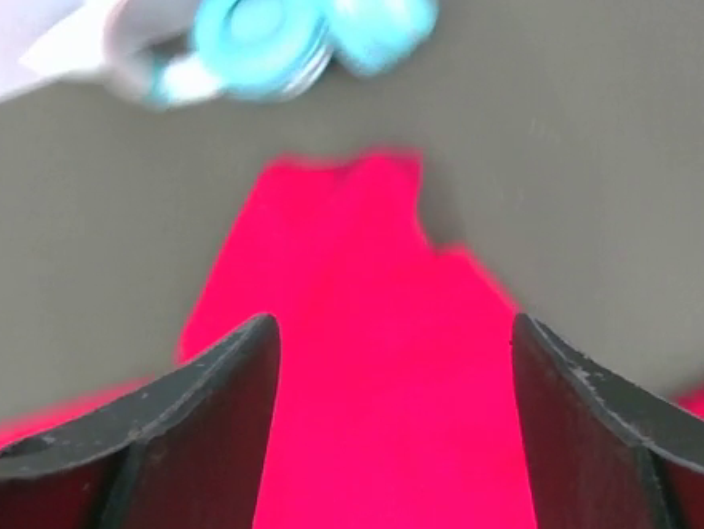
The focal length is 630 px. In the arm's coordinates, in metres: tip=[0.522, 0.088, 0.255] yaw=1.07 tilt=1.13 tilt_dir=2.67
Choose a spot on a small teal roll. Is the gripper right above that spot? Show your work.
Small teal roll: pixel (259, 37)
Going straight down, the gripper lands at: (423, 374)
Offset right in the image ≈ -0.091 m
Offset up in the image ≈ 0.185 m
Image right, in the arm's axes = (cos(yaw), sin(yaw)) = (cos(1.07), sin(1.07)) = (0.480, 0.877)
Image up, in the arm's axes = (-sin(yaw), cos(yaw)) = (-0.877, 0.480)
Move = offset right * image right + offset up * image up = -0.091 * (0.480, 0.877) + 0.185 * (-0.877, 0.480) = (-0.206, 0.009) m
Goal = tip + move = (0.522, 0.088) + (-0.206, 0.009) = (0.316, 0.097) m
Length of the move = sqrt((-0.206)^2 + 0.009^2) = 0.206 m
Lined up (within 0.02 m)? 0.206 >= 0.02, so no
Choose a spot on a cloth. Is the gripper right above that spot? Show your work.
Cloth: pixel (395, 515)
Going straight down, the gripper lands at: (423, 374)
Offset right in the image ≈ -0.016 m
Offset up in the image ≈ -0.077 m
Image right, in the arm's axes = (cos(yaw), sin(yaw)) = (cos(1.07), sin(1.07)) = (0.480, 0.877)
Image up, in the arm's axes = (-sin(yaw), cos(yaw)) = (-0.877, 0.480)
Move = offset right * image right + offset up * image up = -0.016 * (0.480, 0.877) + (-0.077) * (-0.877, 0.480) = (0.060, -0.051) m
Goal = tip + move = (0.522, 0.088) + (0.060, -0.051) = (0.582, 0.037) m
Length of the move = sqrt(0.060^2 + (-0.051)^2) = 0.079 m
Lined up (within 0.02 m)? 0.079 >= 0.02, so no
